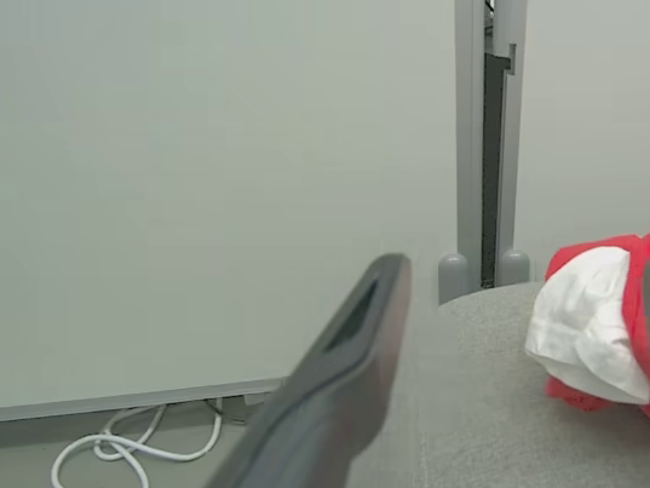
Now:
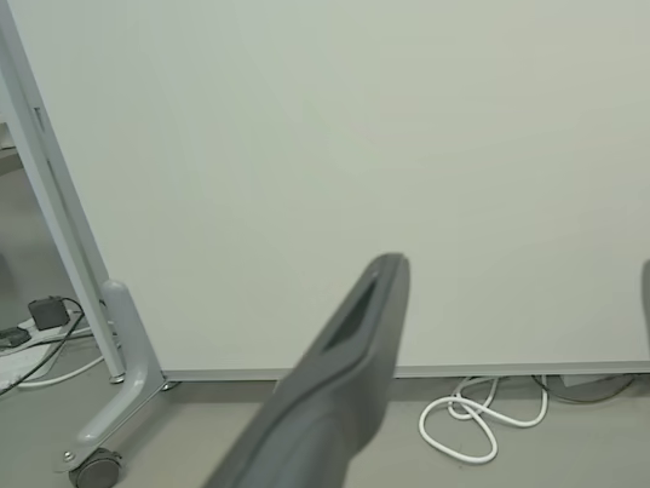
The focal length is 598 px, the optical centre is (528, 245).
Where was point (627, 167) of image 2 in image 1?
[284, 166]
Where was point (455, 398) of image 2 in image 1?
[103, 436]
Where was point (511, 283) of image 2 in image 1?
[156, 298]
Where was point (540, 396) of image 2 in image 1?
[211, 422]
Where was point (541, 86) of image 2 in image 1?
[167, 69]
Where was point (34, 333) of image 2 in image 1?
out of view
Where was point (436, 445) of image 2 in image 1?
out of view
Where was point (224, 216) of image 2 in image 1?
out of view
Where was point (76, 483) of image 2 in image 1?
out of view
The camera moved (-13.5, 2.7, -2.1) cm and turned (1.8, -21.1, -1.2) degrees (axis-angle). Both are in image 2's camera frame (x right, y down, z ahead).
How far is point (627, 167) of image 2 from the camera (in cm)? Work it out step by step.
Match in image 1: (284, 166)
Lens distortion: small
Without the rotation = (284, 166) rotated by (-1.8, 21.1, 1.2) degrees = (518, 188)
Disparity in x = 518 − 627 = -109 px
Pixels from centre = 518 − 528 = -10 px
Depth = (focal length × move right − pixels from centre × move ahead) ÷ disparity = (598 × (-13.5) − (-10) × (-2.1)) ÷ (-109) = (-8073 − 21) ÷ (-109) = -8094 ÷ (-109) = 74.3 cm
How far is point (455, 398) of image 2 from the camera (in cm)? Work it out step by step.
Match in image 1: (103, 436)
Lens distortion: too large to triangulate
Estimated depth ≈ 92.4 cm
